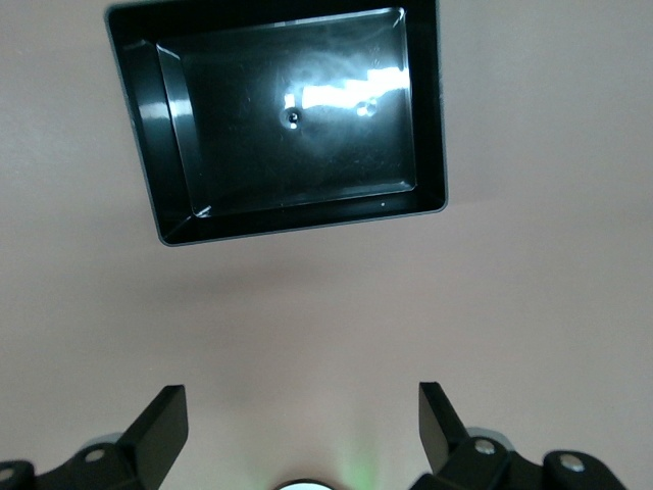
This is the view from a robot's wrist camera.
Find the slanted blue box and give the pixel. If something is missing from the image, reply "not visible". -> not visible
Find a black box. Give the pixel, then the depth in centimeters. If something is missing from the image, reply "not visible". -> (291, 121), 50.5 centimeters
